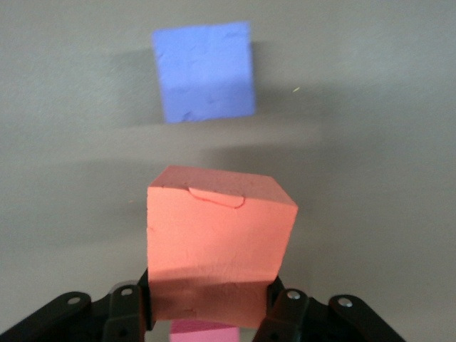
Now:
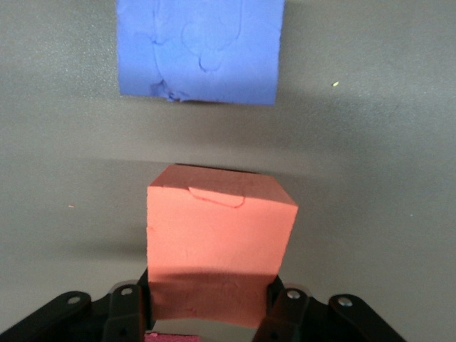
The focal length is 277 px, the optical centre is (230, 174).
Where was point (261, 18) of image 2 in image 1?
[239, 67]
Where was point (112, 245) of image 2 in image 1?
hidden
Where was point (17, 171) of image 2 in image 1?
[94, 180]
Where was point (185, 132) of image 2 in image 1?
[201, 137]
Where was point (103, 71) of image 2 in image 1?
[143, 105]
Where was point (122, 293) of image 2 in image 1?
on the gripper
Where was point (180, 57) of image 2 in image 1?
[198, 95]
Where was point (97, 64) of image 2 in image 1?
[138, 102]
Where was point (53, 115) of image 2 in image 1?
[113, 139]
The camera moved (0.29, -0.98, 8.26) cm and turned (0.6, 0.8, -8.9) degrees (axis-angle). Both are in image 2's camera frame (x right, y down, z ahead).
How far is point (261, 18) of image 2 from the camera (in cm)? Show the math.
In image 1: (239, 67)
Lens distortion: small
Without the rotation = (239, 67) rotated by (-0.6, -0.8, 8.9) degrees = (251, 73)
Shift in y = 73 − 18 = 55 px
Pixels from centre = 73 − 174 = -101 px
Depth = (focal length × move down − pixels from centre × move ahead) / shift = (277 × (-0.98) − (-101) × 8.26) / 55 = (-271.46 − (-834.26)) / 55 = 562.8 / 55 = 10.2 cm
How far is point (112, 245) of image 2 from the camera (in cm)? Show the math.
In image 1: hidden, so can't triangulate
Estimated depth ≈ 18.6 cm
